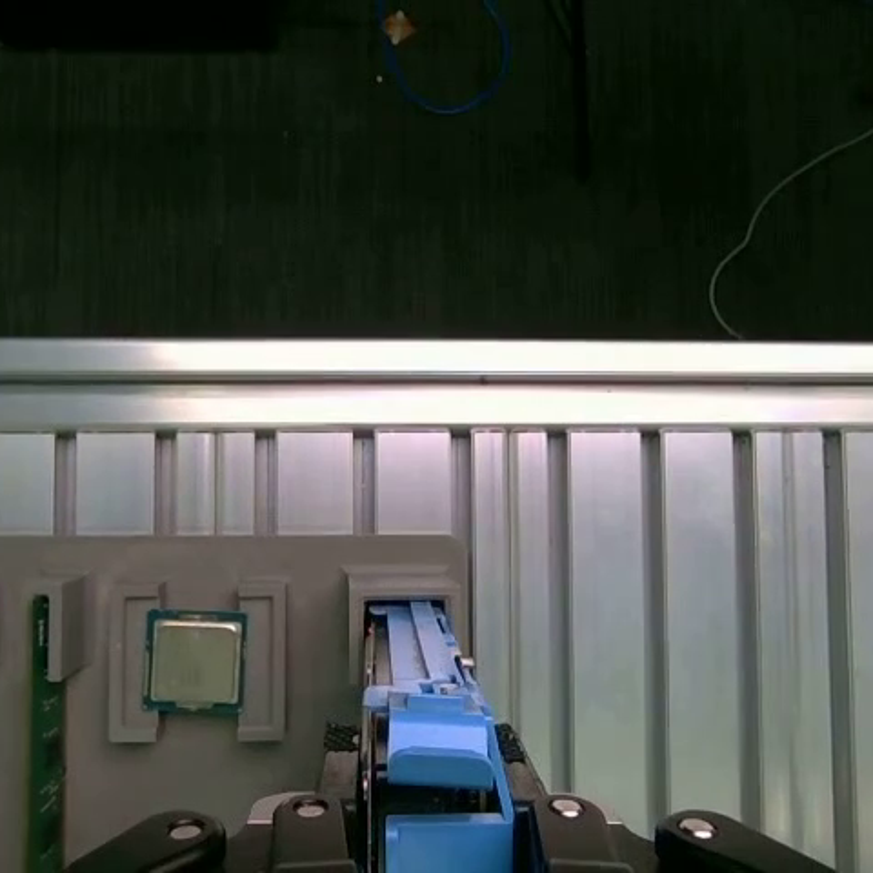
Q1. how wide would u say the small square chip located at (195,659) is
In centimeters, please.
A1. Around 3.6 cm.

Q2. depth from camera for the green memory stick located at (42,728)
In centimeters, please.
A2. Around 25.6 cm.

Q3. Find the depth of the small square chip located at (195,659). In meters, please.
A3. Around 0.265 m.

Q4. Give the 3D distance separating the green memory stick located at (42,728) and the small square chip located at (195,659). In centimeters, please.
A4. Around 5.8 cm.

